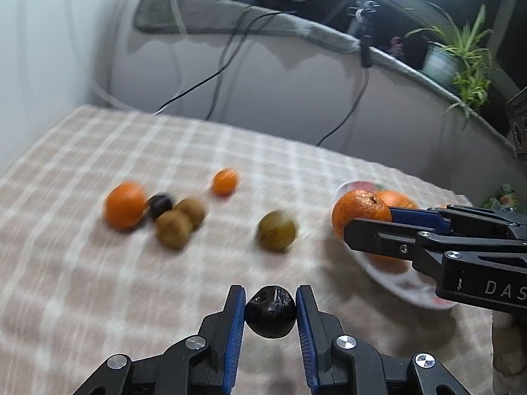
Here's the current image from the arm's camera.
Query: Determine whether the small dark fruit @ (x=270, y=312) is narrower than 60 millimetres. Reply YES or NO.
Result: YES.
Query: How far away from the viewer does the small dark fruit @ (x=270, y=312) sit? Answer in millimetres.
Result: 110 millimetres.
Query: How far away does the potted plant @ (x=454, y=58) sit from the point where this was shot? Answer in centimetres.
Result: 43 centimetres.
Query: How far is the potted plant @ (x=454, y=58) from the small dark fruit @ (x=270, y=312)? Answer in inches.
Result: 29 inches.
